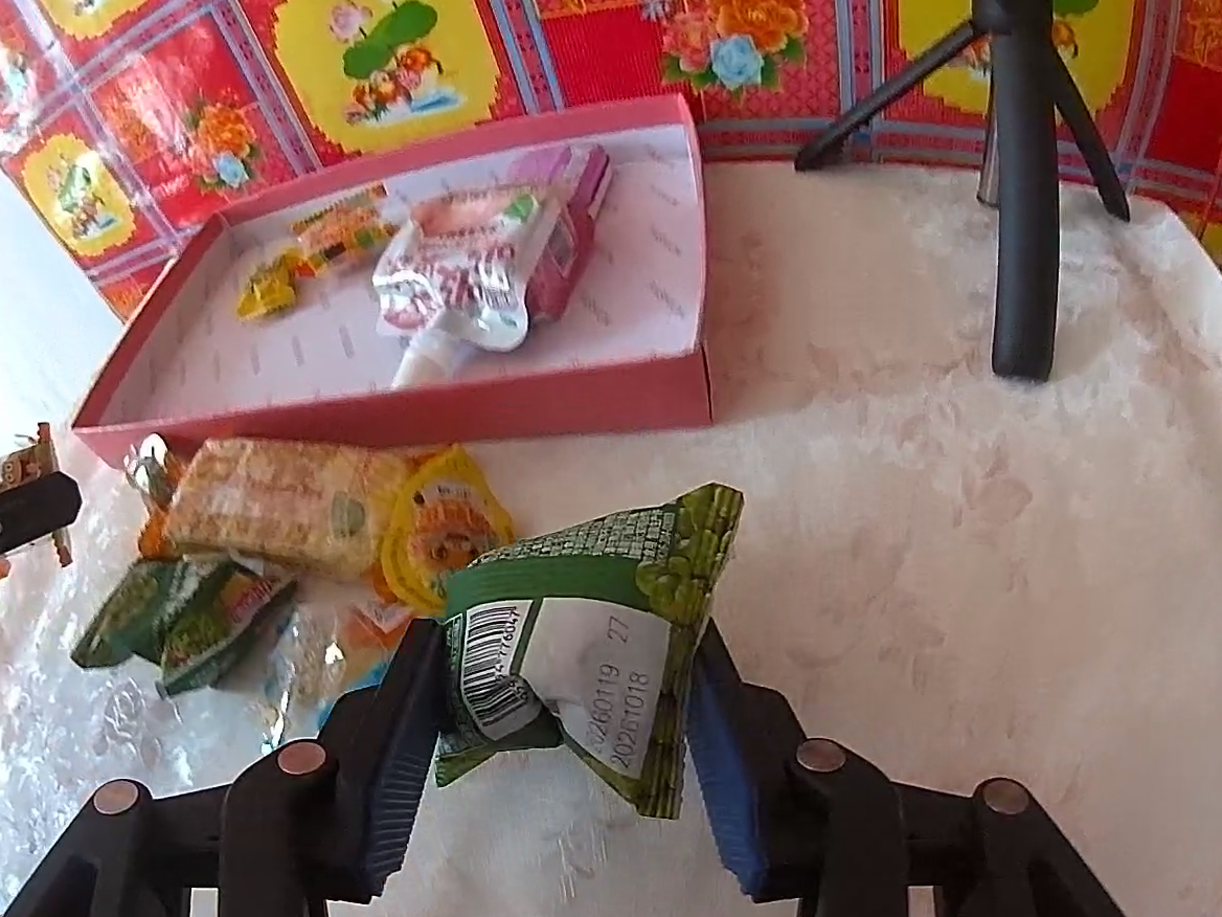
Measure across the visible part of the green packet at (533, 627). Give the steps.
Real span ≈ 4.3 cm
Opposite edges: (444, 614), (695, 651)
Span in the image = √((695 - 444)² + (651 - 614)²) = 254 px
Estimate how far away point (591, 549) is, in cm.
10.3
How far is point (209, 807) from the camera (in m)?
0.07
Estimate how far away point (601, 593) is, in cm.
9.8
